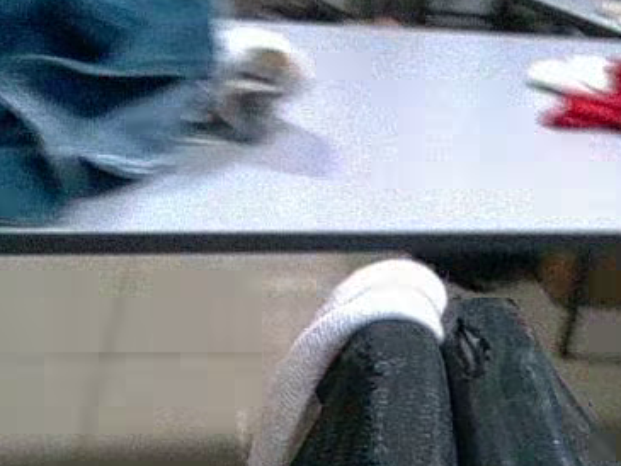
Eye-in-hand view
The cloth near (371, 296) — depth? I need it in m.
0.087 m
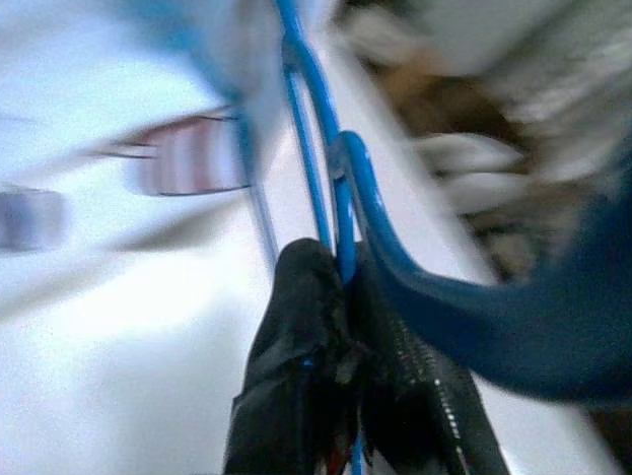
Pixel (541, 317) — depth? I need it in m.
0.063 m
